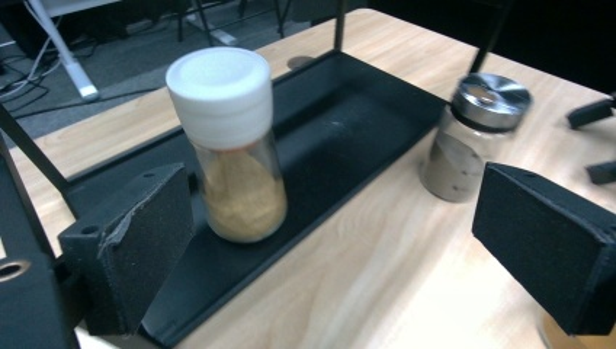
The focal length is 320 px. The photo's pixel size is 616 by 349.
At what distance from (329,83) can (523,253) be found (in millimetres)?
366

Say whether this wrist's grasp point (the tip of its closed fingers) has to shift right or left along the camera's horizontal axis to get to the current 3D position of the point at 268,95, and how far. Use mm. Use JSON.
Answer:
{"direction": "left", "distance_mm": 34}

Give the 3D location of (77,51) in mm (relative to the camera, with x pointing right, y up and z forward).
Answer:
(-1566, 838, 2124)

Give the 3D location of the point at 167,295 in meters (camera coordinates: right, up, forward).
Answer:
(-0.100, -0.087, 0.225)

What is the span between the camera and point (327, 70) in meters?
0.440

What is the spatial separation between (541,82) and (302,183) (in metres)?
0.396

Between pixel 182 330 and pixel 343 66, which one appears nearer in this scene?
pixel 182 330

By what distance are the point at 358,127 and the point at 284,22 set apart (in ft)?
7.043

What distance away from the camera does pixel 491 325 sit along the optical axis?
21.5cm

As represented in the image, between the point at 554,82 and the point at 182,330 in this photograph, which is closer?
the point at 182,330

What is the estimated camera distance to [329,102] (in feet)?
1.276

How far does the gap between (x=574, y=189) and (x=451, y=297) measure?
7.44 inches

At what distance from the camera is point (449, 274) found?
0.240 metres

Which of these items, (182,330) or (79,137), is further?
(79,137)

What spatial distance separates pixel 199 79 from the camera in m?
0.177

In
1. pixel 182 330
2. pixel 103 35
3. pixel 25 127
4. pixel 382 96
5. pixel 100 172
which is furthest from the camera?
pixel 103 35

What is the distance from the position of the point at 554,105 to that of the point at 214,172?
44.0 centimetres

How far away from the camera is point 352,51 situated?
50.2 centimetres

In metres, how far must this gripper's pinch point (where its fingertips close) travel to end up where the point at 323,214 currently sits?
0.161

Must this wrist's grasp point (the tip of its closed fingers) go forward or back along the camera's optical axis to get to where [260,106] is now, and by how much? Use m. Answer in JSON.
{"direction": "forward", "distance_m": 0.072}

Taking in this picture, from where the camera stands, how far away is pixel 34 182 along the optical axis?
303 millimetres

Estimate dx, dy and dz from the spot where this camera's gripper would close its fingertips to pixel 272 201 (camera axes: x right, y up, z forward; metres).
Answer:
(-0.037, -0.013, 0.126)

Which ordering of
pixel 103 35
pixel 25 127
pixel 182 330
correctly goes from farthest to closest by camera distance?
pixel 103 35 → pixel 25 127 → pixel 182 330

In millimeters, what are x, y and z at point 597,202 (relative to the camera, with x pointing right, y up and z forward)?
(271, -26, 293)

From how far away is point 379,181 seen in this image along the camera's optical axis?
305mm

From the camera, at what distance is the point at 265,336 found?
209mm

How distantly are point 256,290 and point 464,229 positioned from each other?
0.588 ft
